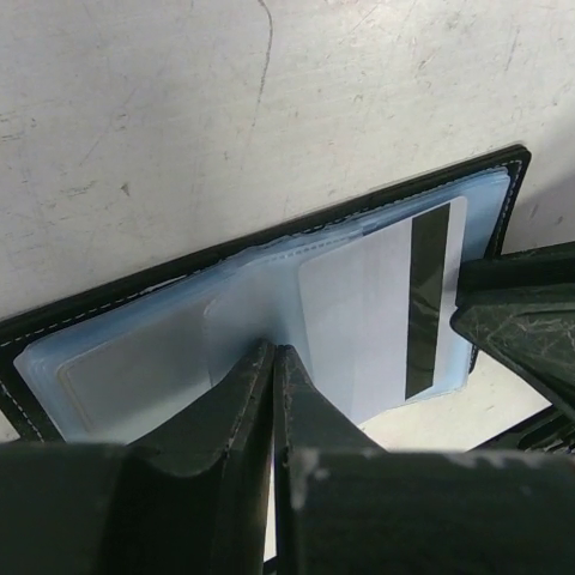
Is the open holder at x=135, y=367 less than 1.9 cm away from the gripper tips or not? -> nope
